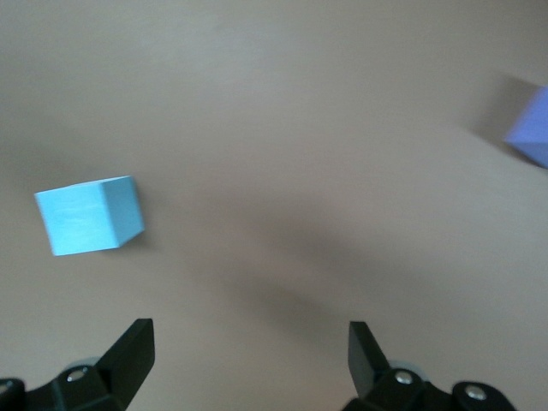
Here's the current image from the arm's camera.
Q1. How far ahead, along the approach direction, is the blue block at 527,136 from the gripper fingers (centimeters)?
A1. 16 centimeters

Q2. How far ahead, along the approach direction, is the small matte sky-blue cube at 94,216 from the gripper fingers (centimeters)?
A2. 14 centimeters

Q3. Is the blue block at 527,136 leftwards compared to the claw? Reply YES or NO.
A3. NO

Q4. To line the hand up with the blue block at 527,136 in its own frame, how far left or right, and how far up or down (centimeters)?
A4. right: 25 centimeters / up: 11 centimeters

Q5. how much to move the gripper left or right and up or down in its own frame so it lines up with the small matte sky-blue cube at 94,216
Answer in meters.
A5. left: 0.15 meters / up: 0.04 meters

